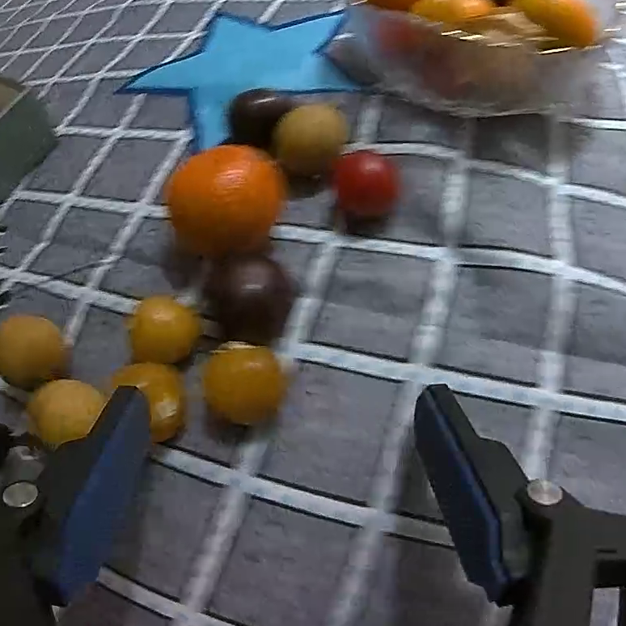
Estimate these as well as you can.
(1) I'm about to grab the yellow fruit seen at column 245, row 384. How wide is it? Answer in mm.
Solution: Approximately 23 mm.
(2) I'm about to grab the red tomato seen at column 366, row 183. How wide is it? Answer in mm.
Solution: Approximately 22 mm.
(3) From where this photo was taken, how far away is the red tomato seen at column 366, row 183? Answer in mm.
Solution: Approximately 159 mm.
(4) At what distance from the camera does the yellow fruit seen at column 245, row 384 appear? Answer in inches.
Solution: Approximately 5.1 in.
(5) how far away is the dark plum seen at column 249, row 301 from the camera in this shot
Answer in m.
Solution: Approximately 0.140 m.
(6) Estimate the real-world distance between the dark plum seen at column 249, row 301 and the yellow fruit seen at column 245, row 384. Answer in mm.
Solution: Approximately 24 mm.
